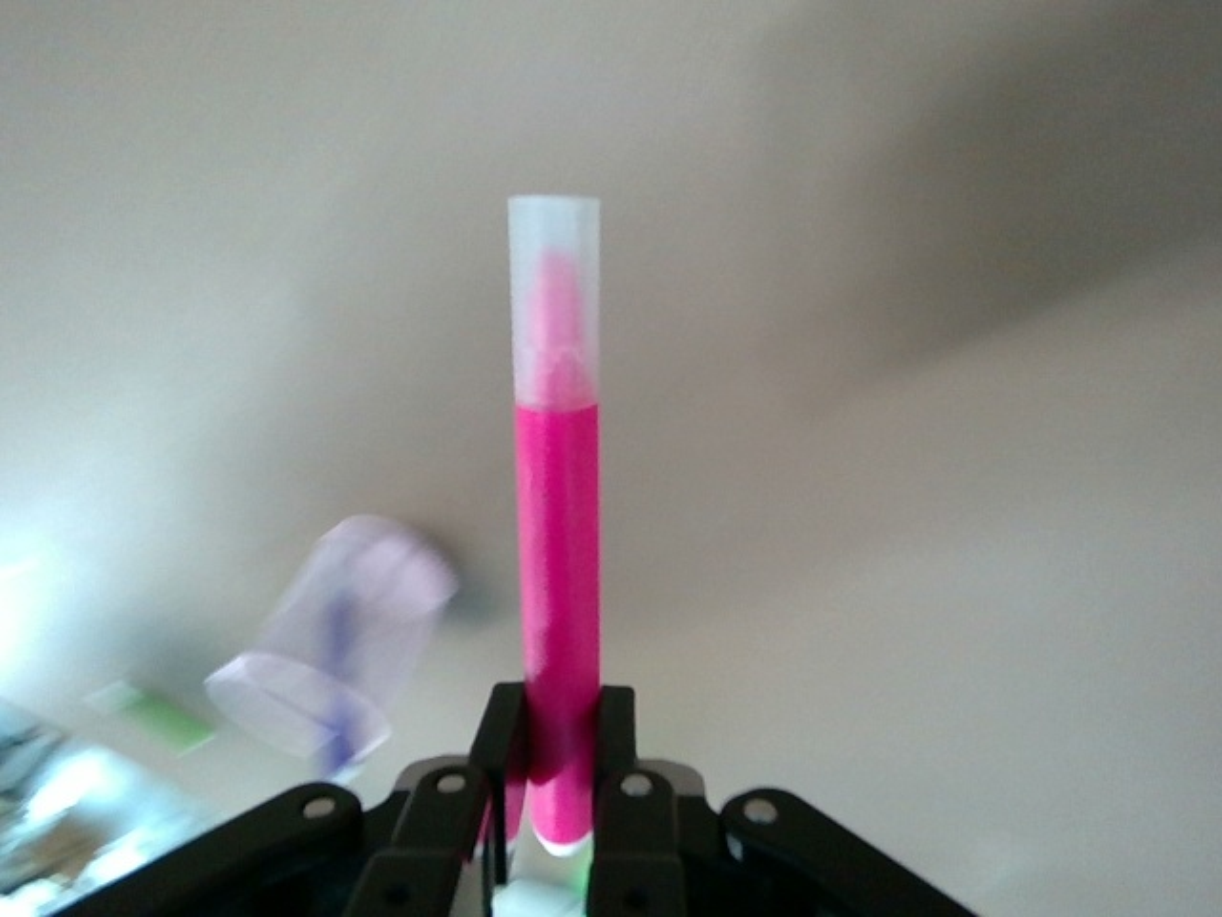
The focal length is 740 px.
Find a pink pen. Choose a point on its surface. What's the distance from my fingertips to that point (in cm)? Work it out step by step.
Where the fingertips would meet: at (567, 730), depth ≈ 16.4 cm
Pink pen: at (554, 230), depth ≈ 11.4 cm
Forward = object depth − fingertip depth = 11.4 − 16.4 = -5.0 cm
Right of the fingertips ≈ 0.1 cm
Down from the fingertips ≈ -9.5 cm
Straight-line distance = √(forward² + right² + down²) = √((-5.0)² + 0.1² + (-9.5)²) = 10.7 cm
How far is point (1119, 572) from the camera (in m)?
0.278
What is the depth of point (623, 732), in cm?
13.7
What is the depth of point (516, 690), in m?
0.151
